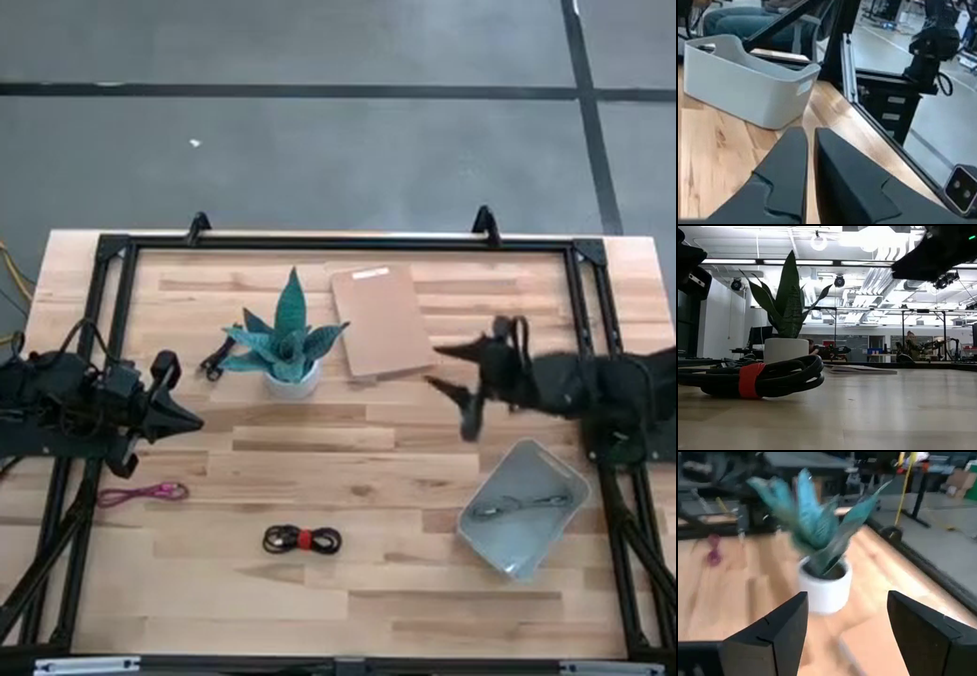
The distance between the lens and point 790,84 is 56 cm.
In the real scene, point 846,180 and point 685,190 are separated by 36 cm, point to point.
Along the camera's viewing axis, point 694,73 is 59 cm out.
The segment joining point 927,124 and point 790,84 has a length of 305 cm.
